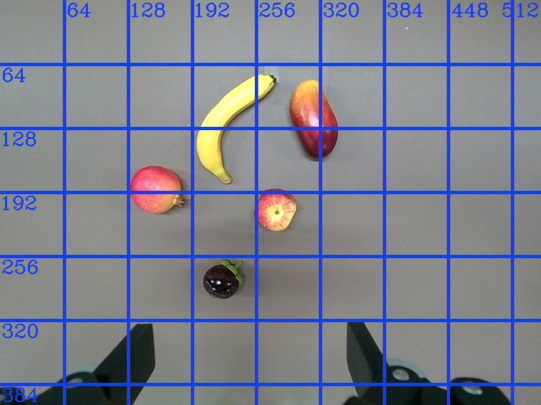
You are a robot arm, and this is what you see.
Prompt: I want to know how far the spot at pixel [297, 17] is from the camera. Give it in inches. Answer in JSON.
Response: {"answer_in": 20.5}

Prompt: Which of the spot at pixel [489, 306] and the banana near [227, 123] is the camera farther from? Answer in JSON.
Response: {"answer": "spot at pixel [489, 306]"}

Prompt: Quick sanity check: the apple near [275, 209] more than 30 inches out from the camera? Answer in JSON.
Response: {"answer": false}

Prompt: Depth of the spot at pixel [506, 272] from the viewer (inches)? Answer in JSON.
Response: {"answer_in": 23.3}

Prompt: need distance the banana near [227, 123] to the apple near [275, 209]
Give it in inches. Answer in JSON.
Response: {"answer_in": 6.3}

